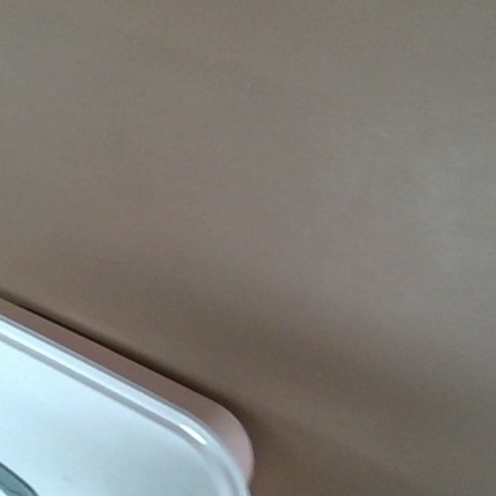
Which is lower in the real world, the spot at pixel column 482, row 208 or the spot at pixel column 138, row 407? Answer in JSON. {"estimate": "spot at pixel column 482, row 208"}
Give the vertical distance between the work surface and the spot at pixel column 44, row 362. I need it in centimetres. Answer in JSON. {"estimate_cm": 14.6}
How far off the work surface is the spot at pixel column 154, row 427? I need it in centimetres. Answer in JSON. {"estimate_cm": 14.8}
